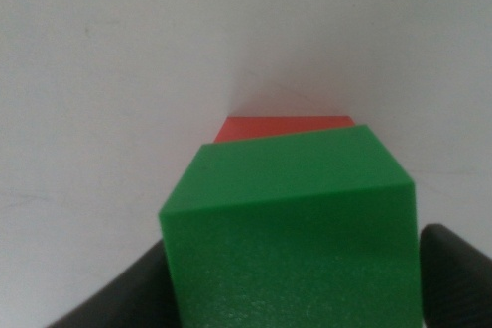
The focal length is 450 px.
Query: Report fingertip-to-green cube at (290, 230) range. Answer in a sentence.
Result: Distance from the claw tips to the green cube at (290, 230) is estimated at 3.0 centimeters.
